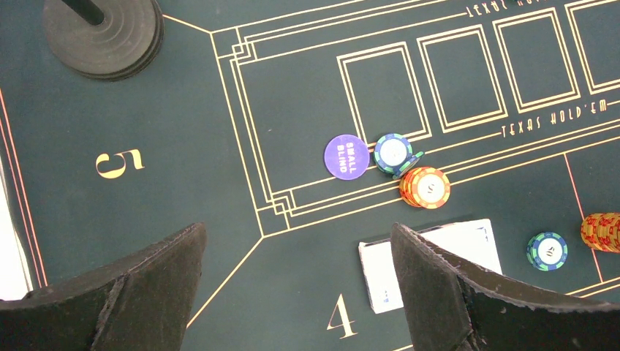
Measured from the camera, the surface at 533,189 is 344 mm away.
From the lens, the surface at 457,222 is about 323 mm away.
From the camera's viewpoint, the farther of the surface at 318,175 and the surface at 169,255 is the surface at 318,175.
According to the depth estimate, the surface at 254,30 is 329 mm from the camera.
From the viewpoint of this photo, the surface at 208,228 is 315 mm away.
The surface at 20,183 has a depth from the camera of 303 mm.
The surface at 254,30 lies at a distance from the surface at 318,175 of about 167 mm.
